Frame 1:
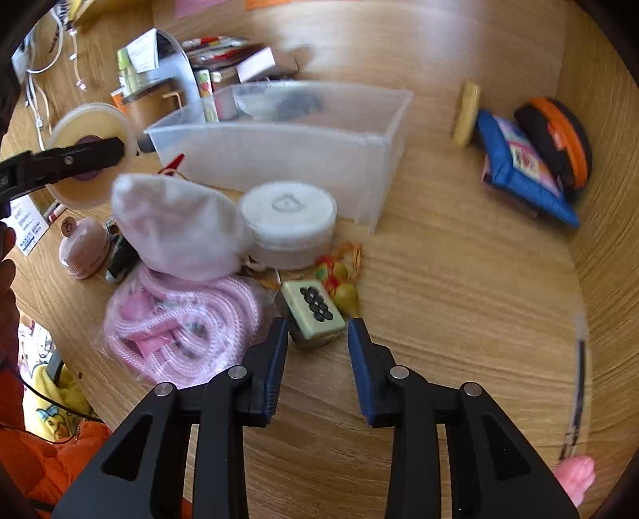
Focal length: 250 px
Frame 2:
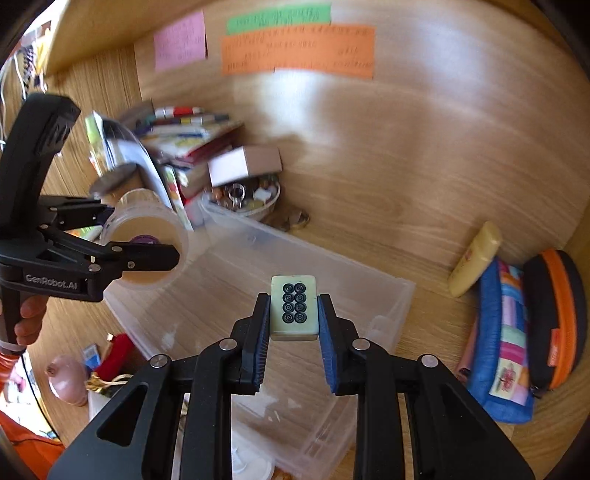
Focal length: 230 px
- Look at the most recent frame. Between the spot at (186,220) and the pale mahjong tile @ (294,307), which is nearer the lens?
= pale mahjong tile @ (294,307)
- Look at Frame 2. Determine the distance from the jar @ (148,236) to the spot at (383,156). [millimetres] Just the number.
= 243
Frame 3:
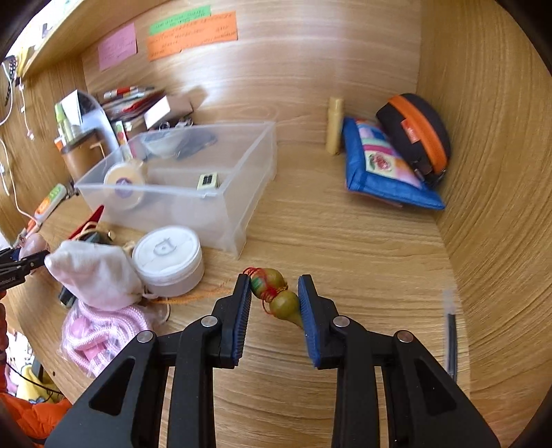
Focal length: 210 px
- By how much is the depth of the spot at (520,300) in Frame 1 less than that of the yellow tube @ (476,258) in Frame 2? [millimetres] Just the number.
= 48
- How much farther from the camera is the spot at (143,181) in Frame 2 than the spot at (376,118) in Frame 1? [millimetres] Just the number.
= 43
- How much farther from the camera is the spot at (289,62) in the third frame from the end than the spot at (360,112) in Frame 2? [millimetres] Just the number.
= 90
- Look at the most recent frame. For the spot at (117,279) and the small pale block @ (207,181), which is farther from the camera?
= small pale block @ (207,181)
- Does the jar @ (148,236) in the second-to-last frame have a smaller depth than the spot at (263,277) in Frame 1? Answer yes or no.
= yes
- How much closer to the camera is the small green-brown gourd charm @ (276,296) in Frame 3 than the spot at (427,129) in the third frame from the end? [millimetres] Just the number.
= 212
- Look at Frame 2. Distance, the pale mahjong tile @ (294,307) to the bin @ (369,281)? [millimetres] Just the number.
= 95
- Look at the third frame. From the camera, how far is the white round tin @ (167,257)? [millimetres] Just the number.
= 162
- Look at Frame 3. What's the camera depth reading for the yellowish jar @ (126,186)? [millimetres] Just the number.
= 171
